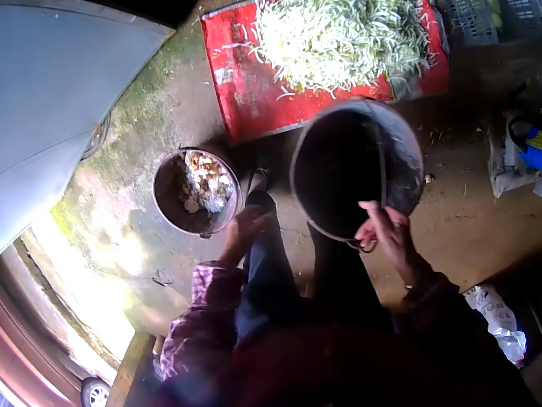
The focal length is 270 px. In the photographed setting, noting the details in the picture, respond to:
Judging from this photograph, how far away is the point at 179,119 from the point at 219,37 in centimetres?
35.7

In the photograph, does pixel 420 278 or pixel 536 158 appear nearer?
pixel 420 278

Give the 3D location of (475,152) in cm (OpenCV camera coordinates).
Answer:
(92.6, -23.0, 94.4)

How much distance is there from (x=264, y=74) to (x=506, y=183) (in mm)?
1246

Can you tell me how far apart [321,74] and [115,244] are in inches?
50.65

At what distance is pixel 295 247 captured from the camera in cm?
123.5

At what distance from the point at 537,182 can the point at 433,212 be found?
2.204 ft

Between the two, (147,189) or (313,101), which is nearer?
(313,101)

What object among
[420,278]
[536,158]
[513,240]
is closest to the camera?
[420,278]

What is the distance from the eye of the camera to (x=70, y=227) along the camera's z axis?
1209mm

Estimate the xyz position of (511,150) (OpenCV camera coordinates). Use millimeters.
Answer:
(1088, -232, 830)

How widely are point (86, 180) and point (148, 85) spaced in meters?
0.567

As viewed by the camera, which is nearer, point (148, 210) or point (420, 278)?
point (420, 278)

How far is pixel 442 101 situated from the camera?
0.871 m

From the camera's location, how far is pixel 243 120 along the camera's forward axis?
951mm

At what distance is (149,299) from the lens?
141.0 cm

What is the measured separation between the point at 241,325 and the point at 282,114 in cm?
72.1

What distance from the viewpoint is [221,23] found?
2.619 ft

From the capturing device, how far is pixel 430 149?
98.9 cm

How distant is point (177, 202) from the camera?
3.284 feet

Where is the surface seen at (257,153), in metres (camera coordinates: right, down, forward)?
(-0.054, -0.191, 1.020)

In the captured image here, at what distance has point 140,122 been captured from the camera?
99.1 cm

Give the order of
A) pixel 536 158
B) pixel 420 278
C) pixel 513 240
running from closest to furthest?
pixel 420 278, pixel 536 158, pixel 513 240
